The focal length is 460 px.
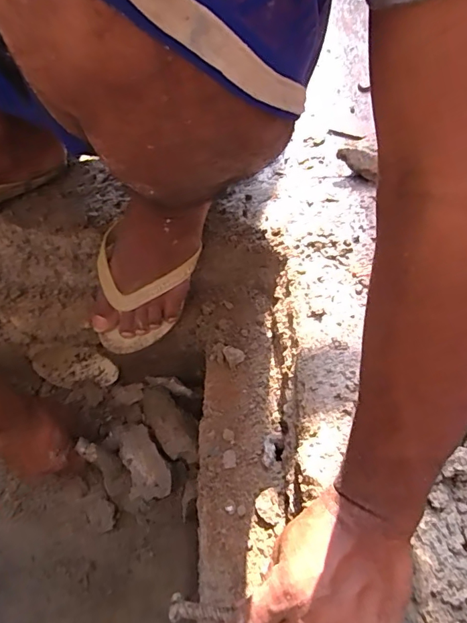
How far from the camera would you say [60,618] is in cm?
51.7

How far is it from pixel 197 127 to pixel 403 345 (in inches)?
5.46

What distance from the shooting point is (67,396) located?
666 mm

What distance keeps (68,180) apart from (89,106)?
493 millimetres

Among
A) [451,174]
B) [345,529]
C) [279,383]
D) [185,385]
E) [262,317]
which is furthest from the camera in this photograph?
[185,385]

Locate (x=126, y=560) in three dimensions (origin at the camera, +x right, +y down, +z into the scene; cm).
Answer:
(-12.9, 30.1, 55.1)

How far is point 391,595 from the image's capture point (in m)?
0.298

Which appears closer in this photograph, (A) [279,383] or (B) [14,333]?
(A) [279,383]

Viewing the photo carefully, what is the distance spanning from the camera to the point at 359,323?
0.476 meters

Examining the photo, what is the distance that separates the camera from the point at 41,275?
0.578 metres

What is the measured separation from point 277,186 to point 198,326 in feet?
0.727

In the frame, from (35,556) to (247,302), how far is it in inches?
15.93

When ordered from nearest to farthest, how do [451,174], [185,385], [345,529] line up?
[451,174] → [345,529] → [185,385]

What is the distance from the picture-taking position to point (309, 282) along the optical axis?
1.681 feet

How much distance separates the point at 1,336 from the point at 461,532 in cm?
53.4

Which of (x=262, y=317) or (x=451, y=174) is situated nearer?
(x=451, y=174)

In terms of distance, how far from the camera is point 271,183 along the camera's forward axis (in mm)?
620

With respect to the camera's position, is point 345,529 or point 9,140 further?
point 9,140

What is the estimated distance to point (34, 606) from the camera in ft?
1.725

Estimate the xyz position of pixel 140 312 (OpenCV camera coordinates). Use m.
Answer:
(-0.107, 0.002, 0.523)

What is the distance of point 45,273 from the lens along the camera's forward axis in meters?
0.577

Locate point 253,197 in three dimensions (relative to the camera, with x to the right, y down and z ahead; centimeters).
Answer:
(2.7, -15.0, 60.3)

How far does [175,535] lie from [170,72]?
554 mm
